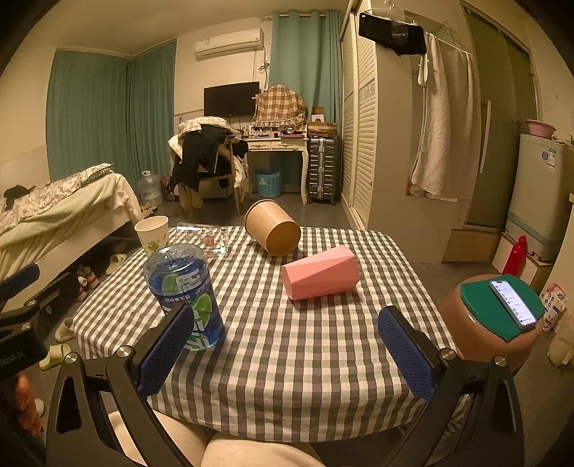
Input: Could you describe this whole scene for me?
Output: This is a lived-in room seen from behind a pair of black gripper jaws, with a few cups and other items on a table covered in a checked cloth. A bed stands on the left, and a cluttered desk with a monitor sits at the back near green curtains. On the right there are a hanging cloth, a small fridge and a round stool with a phone on it.
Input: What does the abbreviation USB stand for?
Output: Universal Serial Bus
Input: What is the Euclidean distance between pixel (290, 239) and the pink cup near (319, 277) (m)?
Output: 0.13 meters.
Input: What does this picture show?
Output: It shows a gripper facing a checked tablecloth with several cups on it, in a furnished bedroom.
Input: How far off is pixel (340, 344) from whoever took this picture (m)?
Output: 0.23 meters.
Input: Depth reading at pixel (290, 239) (m)?
Output: 0.40 meters.
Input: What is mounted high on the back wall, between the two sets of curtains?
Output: It's a white air conditioner.
Input: What's the camera's distance to the pink cup near (319, 277) (m)?
Output: 0.28 meters.
